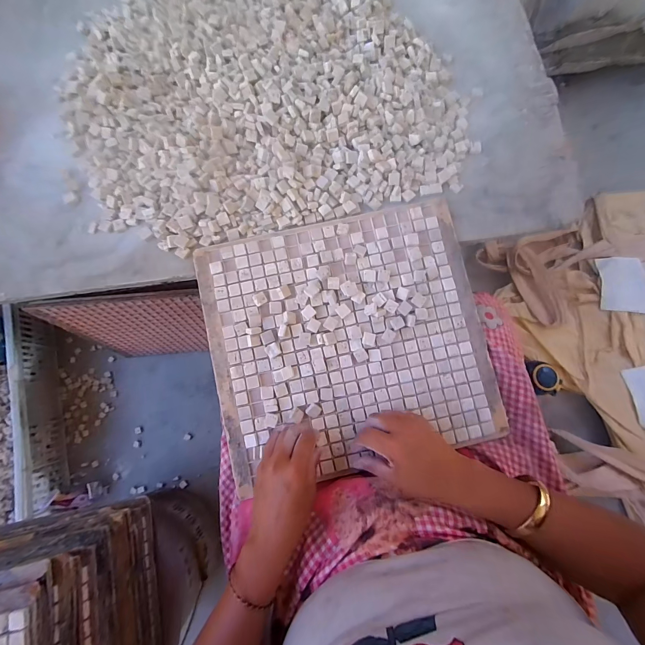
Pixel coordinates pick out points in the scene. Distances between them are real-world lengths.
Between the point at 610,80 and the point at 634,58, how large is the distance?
136 millimetres

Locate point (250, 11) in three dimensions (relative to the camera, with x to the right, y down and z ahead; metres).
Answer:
(-0.110, -0.472, 0.489)

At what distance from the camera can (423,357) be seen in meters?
0.414

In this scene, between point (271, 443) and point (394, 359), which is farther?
point (394, 359)

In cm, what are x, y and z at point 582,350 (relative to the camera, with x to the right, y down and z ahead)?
(71.5, 7.6, 88.5)

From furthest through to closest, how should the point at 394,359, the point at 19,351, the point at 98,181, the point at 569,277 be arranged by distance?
the point at 569,277 → the point at 19,351 → the point at 98,181 → the point at 394,359

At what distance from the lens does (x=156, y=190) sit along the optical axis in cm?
44.6

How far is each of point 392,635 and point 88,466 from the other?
90.9 centimetres

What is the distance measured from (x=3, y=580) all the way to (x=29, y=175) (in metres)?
0.512

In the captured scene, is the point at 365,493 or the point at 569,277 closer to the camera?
the point at 365,493

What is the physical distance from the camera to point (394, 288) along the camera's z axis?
1.395 feet

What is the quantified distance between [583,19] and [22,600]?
156.9 centimetres

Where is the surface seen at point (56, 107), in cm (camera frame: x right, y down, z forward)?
(-40.5, -32.7, 49.1)

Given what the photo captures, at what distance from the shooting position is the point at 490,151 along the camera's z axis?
0.467m

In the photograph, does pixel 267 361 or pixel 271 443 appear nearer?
pixel 271 443

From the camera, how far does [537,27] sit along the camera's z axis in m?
0.844

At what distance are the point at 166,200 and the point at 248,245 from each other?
13.0 cm

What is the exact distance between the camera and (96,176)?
0.458 metres

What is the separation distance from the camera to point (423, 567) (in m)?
0.291

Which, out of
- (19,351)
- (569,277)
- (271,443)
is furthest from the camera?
(569,277)

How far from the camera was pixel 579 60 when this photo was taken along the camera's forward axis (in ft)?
3.221

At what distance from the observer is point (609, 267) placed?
920mm

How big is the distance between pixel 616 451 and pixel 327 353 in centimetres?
86.5
